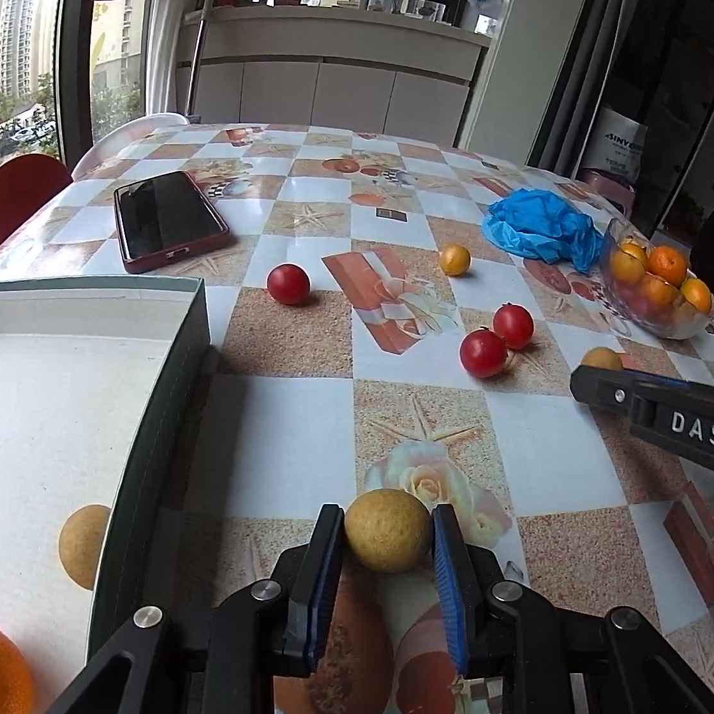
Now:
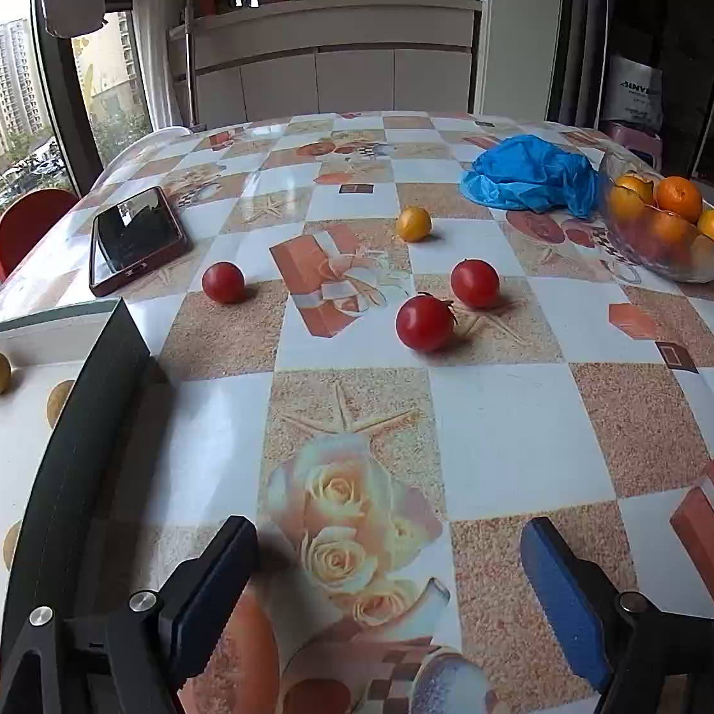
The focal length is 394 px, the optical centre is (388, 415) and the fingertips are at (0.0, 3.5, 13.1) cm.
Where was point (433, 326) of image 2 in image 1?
[493, 358]
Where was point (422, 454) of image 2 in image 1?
[489, 463]
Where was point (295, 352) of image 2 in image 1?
[370, 363]
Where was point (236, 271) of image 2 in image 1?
[303, 275]
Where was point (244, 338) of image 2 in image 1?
[315, 342]
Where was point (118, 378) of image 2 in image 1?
[191, 364]
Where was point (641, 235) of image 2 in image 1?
[635, 295]
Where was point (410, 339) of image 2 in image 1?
[474, 366]
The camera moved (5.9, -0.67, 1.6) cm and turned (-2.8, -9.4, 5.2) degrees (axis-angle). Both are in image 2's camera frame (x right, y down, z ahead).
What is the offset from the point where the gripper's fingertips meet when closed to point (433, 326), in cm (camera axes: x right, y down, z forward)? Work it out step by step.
Same point in image 1: (493, 358)
Lens distortion: small
With the camera's turn undone = (493, 358) rotated by (2.8, 9.4, -5.2) degrees = (560, 321)
Parallax in x = 560 - 433 = 127 px
Pixels from centre = 560 - 388 = 172 px
Depth = (focal length · move right - pixels from centre · move ahead) / parallax = (394 · 5.9 - 172 · 1.6) / 127 = (2324.6 - 275.2) / 127 = 2049.4 / 127 = 16.1 cm
Right of the camera = (x - centre x) · depth / focal length = (433 - 388) · 16.1 / 394 = 1.8 cm
Down from the camera = (y - centre y) · depth / focal length = (326 - 415) · 16.1 / 394 = -3.6 cm
Offset = (right, down, depth) - fingertips = (1.8, -3.6, 16.1) - (0.0, 3.5, 13.1) = (1.8, -7.1, 3.0) cm
Is that point where the fingertips would close? no
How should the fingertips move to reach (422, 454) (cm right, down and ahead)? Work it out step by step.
Same point in image 1: (489, 463)
Lens distortion: small
With the camera's turn undone = (489, 463) rotated by (2.8, 9.4, -5.2) degrees = (564, 433)
Parallax in x = 564 - 422 = 142 px
Pixels from centre = 564 - 388 = 176 px
Depth = (focal length · move right - pixels from centre · move ahead) / parallax = (394 · 5.9 - 176 · 1.6) / 142 = (2324.6 - 281.6) / 142 = 2043 / 142 = 14.4 cm
Right of the camera = (x - centre x) · depth / focal length = (422 - 388) · 14.4 / 394 = 1.2 cm
Down from the camera = (y - centre y) · depth / focal length = (454 - 415) · 14.4 / 394 = 1.4 cm
Offset = (right, down, depth) - fingertips = (1.2, 1.4, 14.4) - (0.0, 3.5, 13.1) = (1.2, -2.1, 1.3) cm
Is that point where the fingertips would close? no
